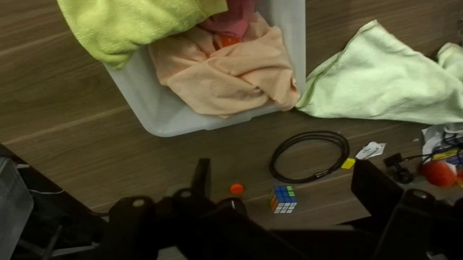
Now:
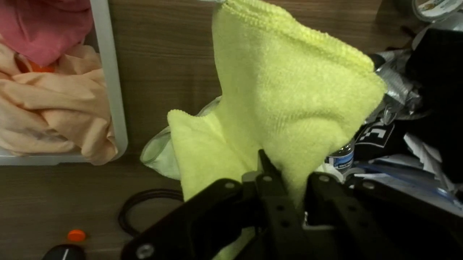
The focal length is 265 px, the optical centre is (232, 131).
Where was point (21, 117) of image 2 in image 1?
[235, 82]
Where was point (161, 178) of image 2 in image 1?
[305, 123]
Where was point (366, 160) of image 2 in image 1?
out of view
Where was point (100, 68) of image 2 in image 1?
[271, 27]
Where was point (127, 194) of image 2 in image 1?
[276, 144]
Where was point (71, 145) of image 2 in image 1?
[264, 99]
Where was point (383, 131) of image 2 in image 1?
out of view
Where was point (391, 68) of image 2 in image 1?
out of view
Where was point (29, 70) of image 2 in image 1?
[220, 46]
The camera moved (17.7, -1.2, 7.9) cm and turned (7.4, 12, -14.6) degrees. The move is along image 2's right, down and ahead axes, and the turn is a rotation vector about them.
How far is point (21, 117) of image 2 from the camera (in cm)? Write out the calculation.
Match in image 1: (235, 82)
Lens distortion: small
Without the rotation = (235, 82) rotated by (-7.4, -12, 14.6) degrees = (188, 111)
Parallax in x = 188 - 21 = 167 px
Pixels from centre = 188 - 232 = -44 px
Depth = (focal length * move right - pixels from centre * move ahead) / parallax = (265 * 17.7 - (-44) * 7.9) / 167 = (4690.5 - (-347.6)) / 167 = 5038.1 / 167 = 30.2 cm
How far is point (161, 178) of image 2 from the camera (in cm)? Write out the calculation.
Match in image 1: (305, 123)
Lens distortion: small
Without the rotation = (305, 123) rotated by (-7.4, -12, 14.6) degrees = (244, 168)
Parallax in x = 244 - 161 = 83 px
Pixels from centre = 244 - 232 = 12 px
Depth = (focal length * move right - pixels from centre * move ahead) / parallax = (265 * 17.7 - 12 * 7.9) / 83 = (4690.5 - 94.8) / 83 = 4595.7 / 83 = 55.4 cm
